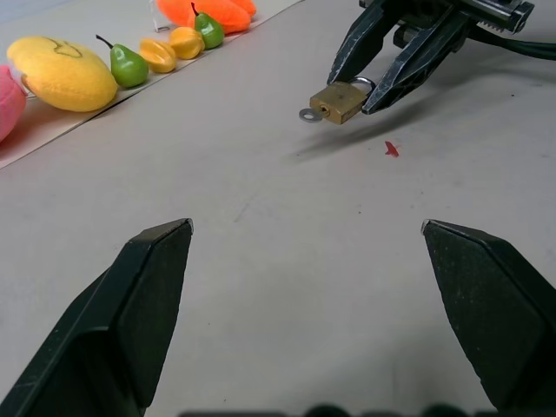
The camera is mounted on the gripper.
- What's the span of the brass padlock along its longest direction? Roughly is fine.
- 42 millimetres
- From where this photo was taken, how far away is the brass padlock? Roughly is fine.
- 183 millimetres
